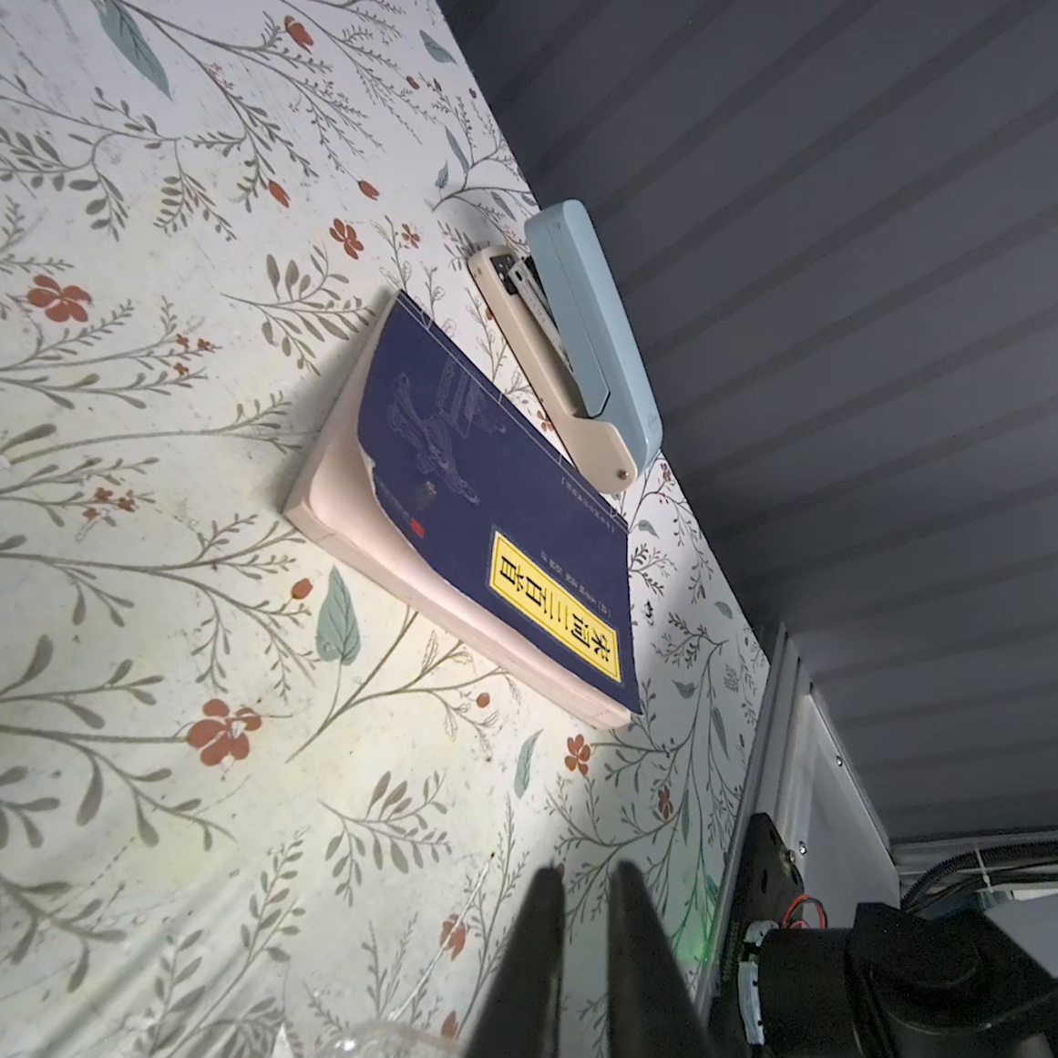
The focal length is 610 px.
- the pale blue stapler located at (549, 290)–the floral table cover located at (142, 814) distance: 11.2 in.
- the pale blue stapler z distance from camera: 13.3 in.
- the pale blue stapler width estimate: 2.5 in.
